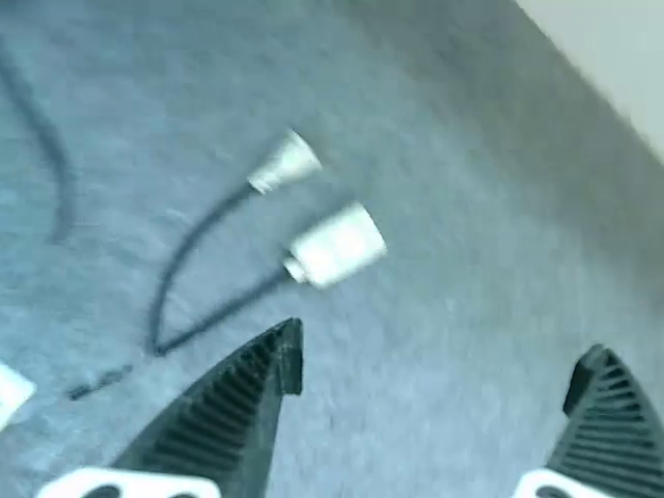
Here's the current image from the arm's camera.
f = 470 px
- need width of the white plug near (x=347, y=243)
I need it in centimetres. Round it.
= 4
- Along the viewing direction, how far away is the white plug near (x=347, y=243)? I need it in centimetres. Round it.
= 29
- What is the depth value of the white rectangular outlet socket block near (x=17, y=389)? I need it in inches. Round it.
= 10
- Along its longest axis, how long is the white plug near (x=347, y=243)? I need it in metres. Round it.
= 0.06
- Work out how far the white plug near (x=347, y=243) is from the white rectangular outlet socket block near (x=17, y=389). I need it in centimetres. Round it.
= 19
